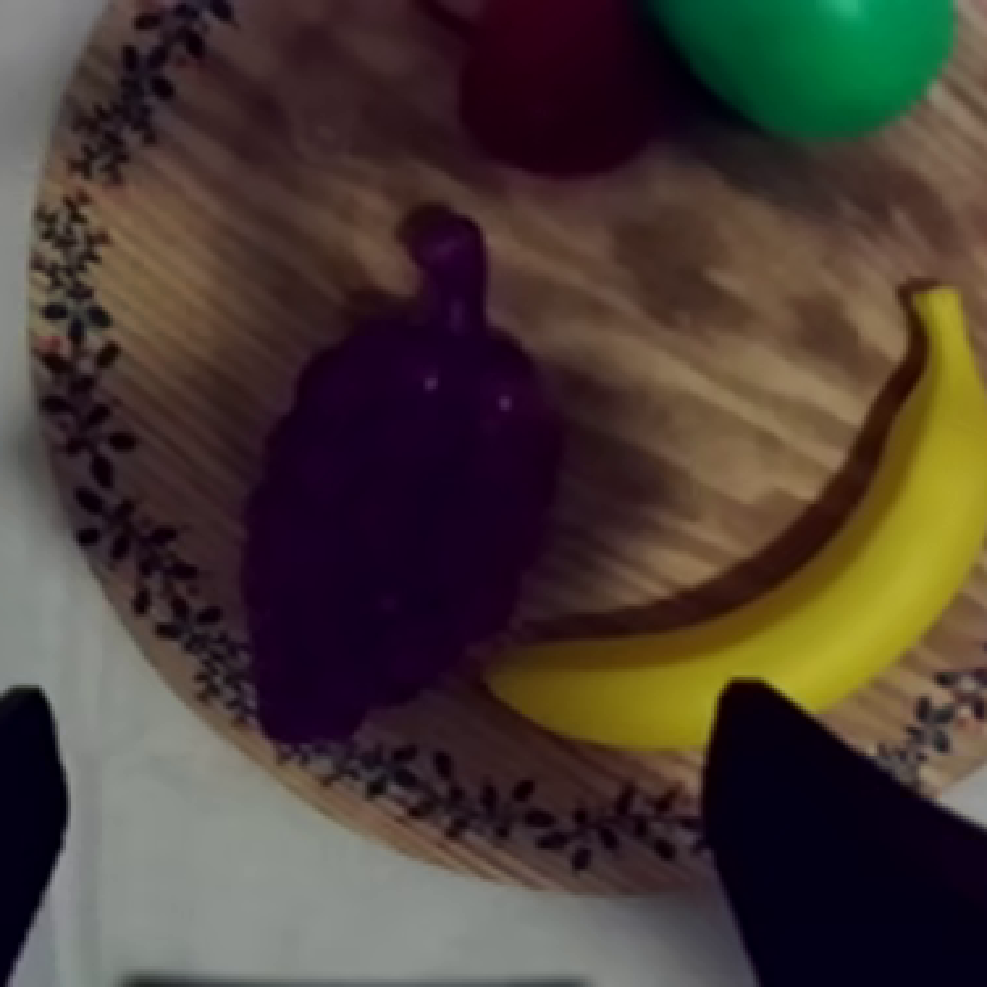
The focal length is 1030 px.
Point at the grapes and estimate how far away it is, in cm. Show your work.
Location: (395, 513)
Endpoints: (272, 433), (536, 555)
Span in the image = sqrt((536 - 272)^2 + (555 - 433)^2) = 291 px
True span: about 6.2 cm
Distance from the camera = focal length * true span / span in the image = 1030 * 6.2 / 291 = 21.9 cm
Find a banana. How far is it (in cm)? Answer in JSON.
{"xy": [825, 578], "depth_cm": 22.1}
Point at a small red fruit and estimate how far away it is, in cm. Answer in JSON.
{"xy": [563, 82], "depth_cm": 19.4}
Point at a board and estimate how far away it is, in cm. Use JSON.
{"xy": [699, 287], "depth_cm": 23.5}
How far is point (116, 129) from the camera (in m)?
0.238
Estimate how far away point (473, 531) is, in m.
0.209
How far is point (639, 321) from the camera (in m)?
0.239
